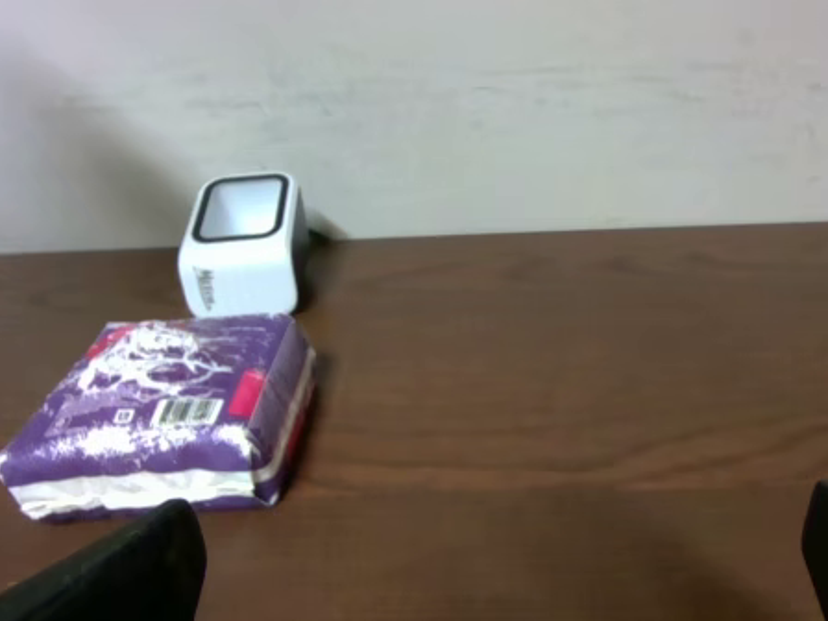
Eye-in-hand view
Compared with the jaws, the purple packet is off to the left.
In this image, the white barcode scanner sits on the gripper's left.
In the gripper's forward direction, the gap from the tips to the purple packet measures 17.7 cm.
The gripper's remaining advance to be level with the white barcode scanner is 37.2 cm.
